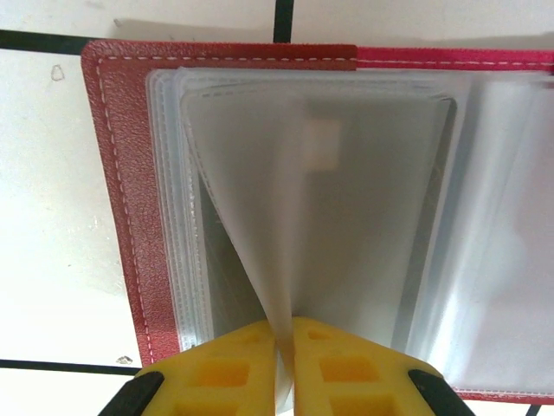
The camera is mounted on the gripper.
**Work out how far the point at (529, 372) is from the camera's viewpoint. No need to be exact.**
4 inches.

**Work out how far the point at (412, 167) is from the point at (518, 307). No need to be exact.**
2 inches.

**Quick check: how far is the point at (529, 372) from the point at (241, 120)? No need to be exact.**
4 inches.

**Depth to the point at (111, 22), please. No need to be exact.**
3 inches.

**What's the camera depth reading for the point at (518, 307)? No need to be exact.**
4 inches.

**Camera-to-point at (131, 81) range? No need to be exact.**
3 inches.

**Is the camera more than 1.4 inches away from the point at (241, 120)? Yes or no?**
Yes.

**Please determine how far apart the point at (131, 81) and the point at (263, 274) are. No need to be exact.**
2 inches.

